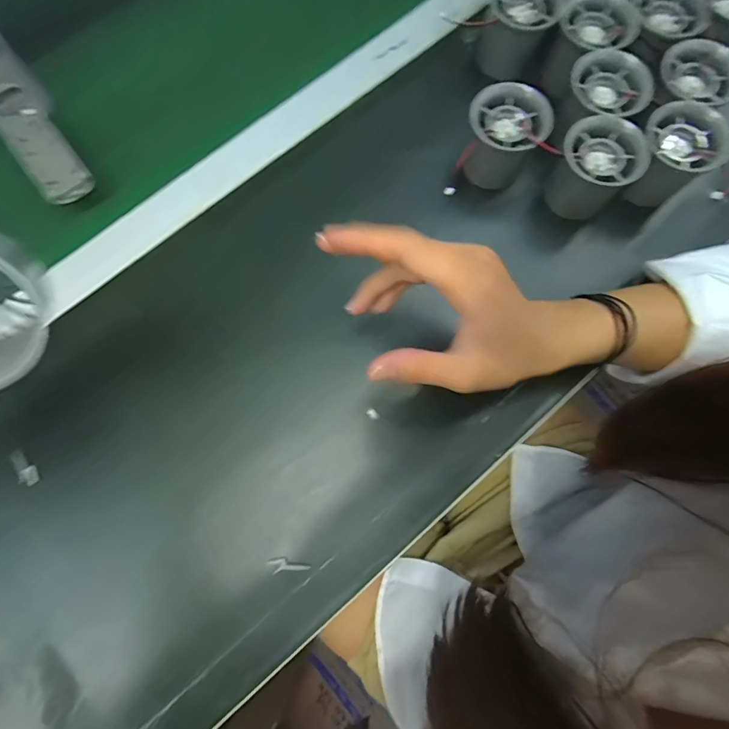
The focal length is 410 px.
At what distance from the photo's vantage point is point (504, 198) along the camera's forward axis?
0.332 m

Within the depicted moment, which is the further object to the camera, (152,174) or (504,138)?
(152,174)

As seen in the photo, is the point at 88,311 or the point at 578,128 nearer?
the point at 578,128

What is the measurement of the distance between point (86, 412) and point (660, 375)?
1.608 feet

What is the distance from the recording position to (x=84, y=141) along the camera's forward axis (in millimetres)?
399

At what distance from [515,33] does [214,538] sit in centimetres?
52.3

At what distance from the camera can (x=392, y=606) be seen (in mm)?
442

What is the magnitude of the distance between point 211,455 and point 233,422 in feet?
0.135

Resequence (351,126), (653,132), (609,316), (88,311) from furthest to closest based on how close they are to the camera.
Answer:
(88,311) > (351,126) > (653,132) > (609,316)

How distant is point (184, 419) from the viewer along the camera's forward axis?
452 millimetres

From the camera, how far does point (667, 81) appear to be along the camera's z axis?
0.293m

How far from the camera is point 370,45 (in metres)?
0.375

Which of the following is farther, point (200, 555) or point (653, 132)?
point (200, 555)

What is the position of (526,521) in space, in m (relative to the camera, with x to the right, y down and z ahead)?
(0.162, 0.157, 0.413)

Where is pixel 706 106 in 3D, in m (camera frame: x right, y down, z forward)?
(0.244, -0.184, 0.284)

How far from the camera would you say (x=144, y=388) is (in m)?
0.438

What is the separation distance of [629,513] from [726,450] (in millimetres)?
67

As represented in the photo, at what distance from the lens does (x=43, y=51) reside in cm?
37.1

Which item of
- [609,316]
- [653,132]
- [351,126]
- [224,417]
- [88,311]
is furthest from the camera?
[224,417]

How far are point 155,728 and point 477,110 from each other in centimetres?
46.5

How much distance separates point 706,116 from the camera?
28.3 cm

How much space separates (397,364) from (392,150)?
248 mm

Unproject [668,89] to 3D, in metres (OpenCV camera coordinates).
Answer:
(0.223, -0.202, 0.292)
